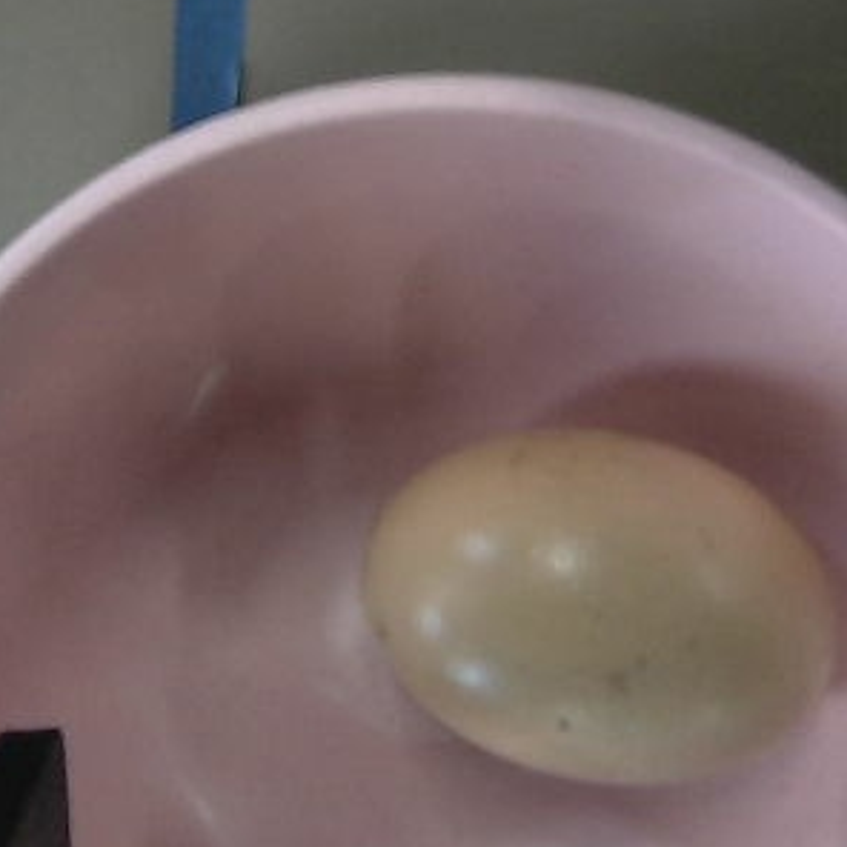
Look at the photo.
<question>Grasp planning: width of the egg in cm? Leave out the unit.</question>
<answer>5.6</answer>
